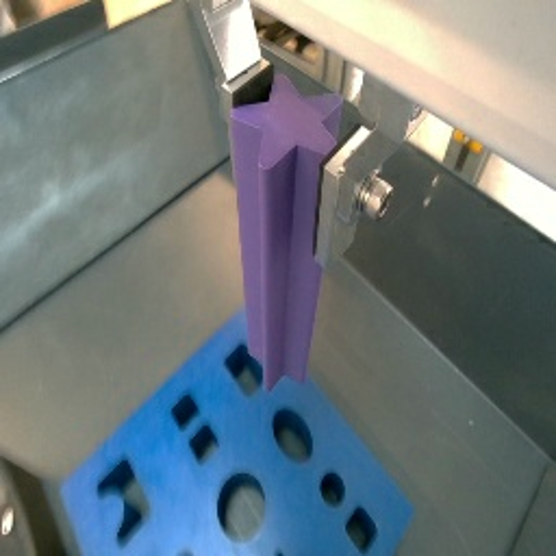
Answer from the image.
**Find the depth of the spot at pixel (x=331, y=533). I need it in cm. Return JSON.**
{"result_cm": 28.9}

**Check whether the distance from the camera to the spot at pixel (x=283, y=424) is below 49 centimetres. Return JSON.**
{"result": true}

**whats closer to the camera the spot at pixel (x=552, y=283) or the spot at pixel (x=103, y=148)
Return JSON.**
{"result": "spot at pixel (x=552, y=283)"}

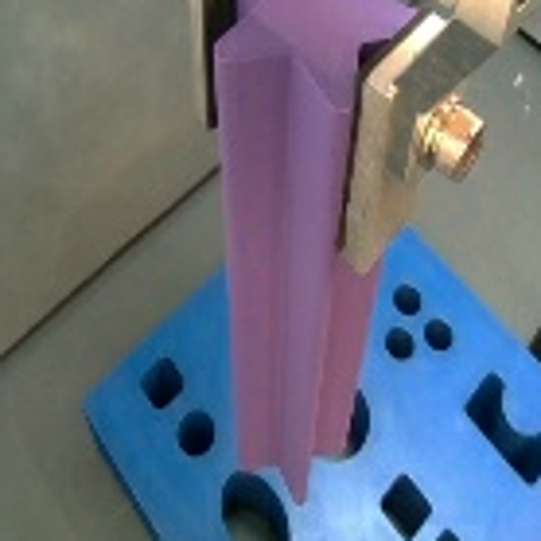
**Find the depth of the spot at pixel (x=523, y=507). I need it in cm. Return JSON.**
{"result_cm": 34.6}

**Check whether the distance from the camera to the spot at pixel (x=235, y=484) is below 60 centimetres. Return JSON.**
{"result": true}

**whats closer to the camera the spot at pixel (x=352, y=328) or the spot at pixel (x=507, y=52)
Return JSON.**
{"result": "spot at pixel (x=352, y=328)"}

